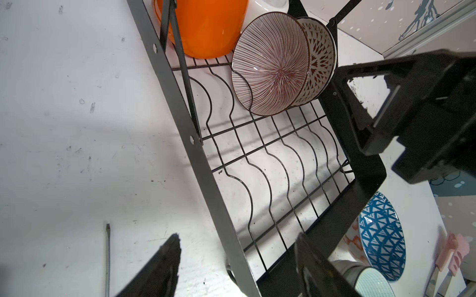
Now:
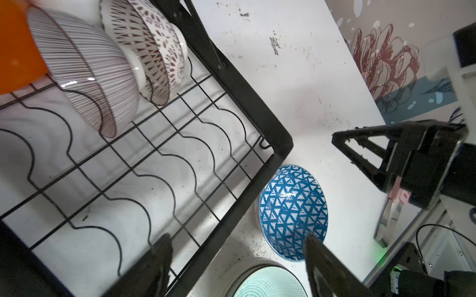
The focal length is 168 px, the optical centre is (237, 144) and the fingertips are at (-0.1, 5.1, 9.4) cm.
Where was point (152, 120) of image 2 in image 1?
[280, 115]
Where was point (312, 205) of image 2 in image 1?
[386, 237]
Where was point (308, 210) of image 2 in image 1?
[380, 240]
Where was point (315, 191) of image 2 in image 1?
[393, 225]
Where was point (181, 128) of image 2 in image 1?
[297, 129]
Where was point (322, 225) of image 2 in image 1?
[399, 258]
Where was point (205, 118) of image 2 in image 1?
[312, 128]
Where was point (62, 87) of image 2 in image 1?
[232, 68]
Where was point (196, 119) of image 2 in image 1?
[307, 126]
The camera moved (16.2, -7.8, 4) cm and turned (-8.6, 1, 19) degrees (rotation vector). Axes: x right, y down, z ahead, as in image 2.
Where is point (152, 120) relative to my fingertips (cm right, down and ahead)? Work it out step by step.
Match in image 1: (280, 115)
Lens distortion: small
With the camera's turn undone = (280, 115) rotated by (8.6, -1, -19) degrees = (262, 76)
Shift in x = 262 - 152 = 110 px
Pixels from centre = 262 - 237 = 25 px
Depth = (focal length * move right - pixels from centre * move ahead) / shift = (168 * 16.2 - 25 * 4) / 110 = (2721.6 - 100) / 110 = 2621.6 / 110 = 23.8 cm
Right of the camera = (x - centre x) * depth / focal length = (152 - 237) * 23.8 / 168 = -12.0 cm
Down from the camera = (y - centre y) * depth / focal length = (120 - 144) * 23.8 / 168 = -3.4 cm
Offset = (right, down, depth) - fingertips = (-12.0, -3.4, 23.8) - (-0.1, 5.1, 9.4) = (-11.9, -8.5, 14.4) cm
Would closing now pinch that exact spot? no
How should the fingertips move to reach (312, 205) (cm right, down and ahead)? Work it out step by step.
Match in image 1: (386, 237)
Lens distortion: small
With the camera's turn undone = (386, 237) rotated by (8.6, -1, -19) degrees = (391, 157)
Shift in x = 391 - 312 = 79 px
Pixels from centre = 391 - 237 = 154 px
Depth = (focal length * move right - pixels from centre * move ahead) / shift = (168 * 16.2 - 154 * 4) / 79 = (2721.6 - 616) / 79 = 2105.6 / 79 = 26.7 cm
Right of the camera ~ 12.0 cm
Down from the camera ~ 9.0 cm
Offset = (right, down, depth) - fingertips = (12.0, 9.0, 26.7) - (-0.1, 5.1, 9.4) = (12.1, 3.9, 17.3) cm
Would closing now pinch that exact spot? no
